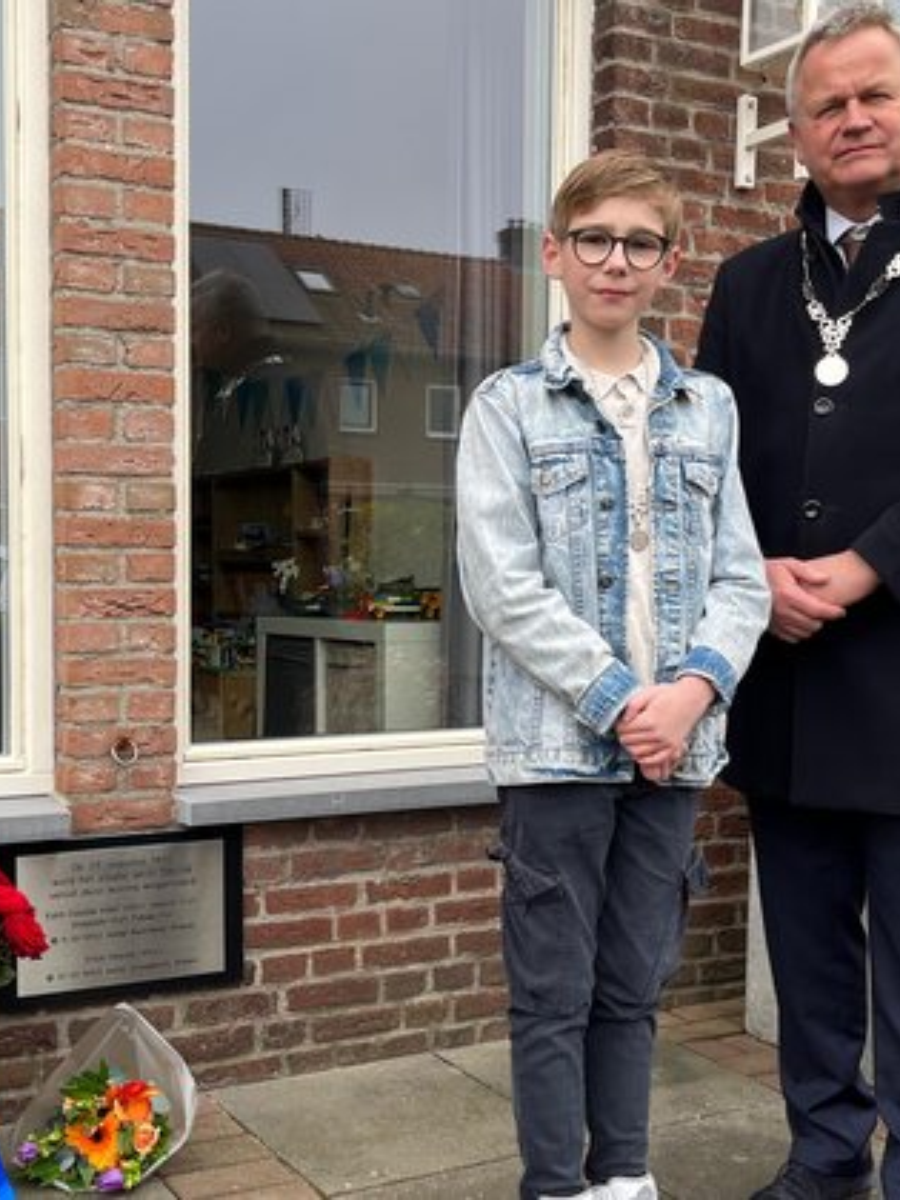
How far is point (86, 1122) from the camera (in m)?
2.840
